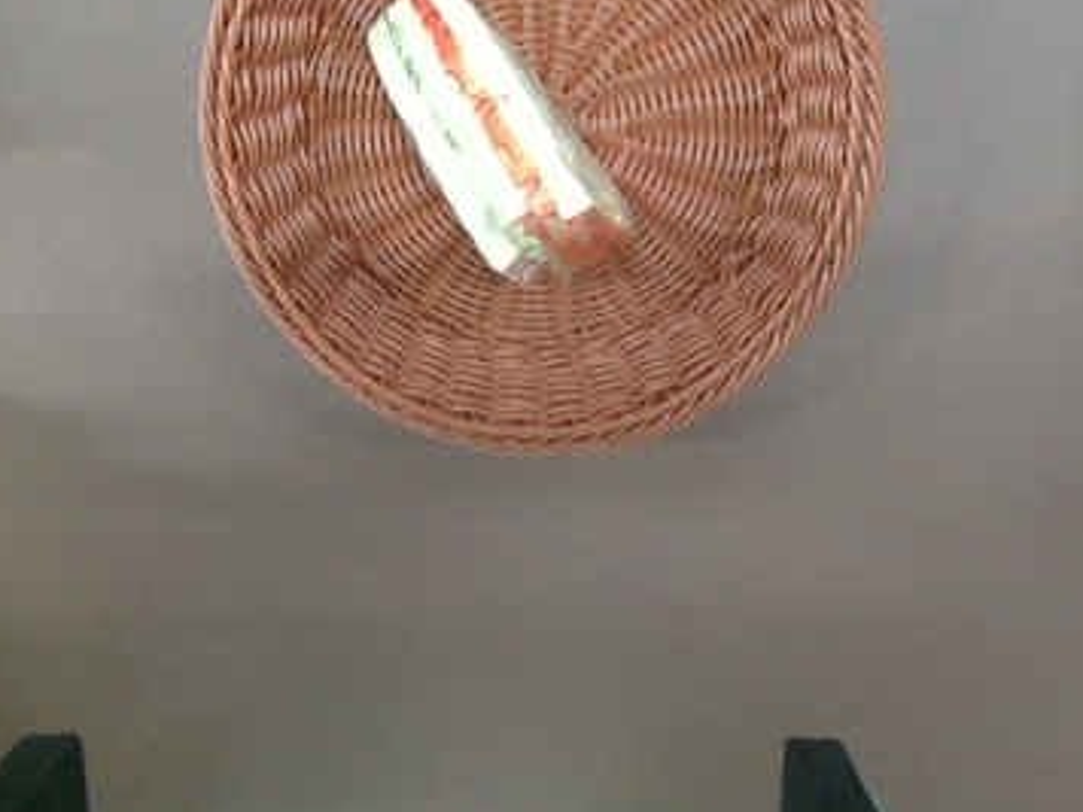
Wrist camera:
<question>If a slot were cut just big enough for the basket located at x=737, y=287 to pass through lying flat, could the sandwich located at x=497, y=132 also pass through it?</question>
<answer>yes</answer>
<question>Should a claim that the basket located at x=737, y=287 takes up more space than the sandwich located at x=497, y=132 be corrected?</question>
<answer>no</answer>
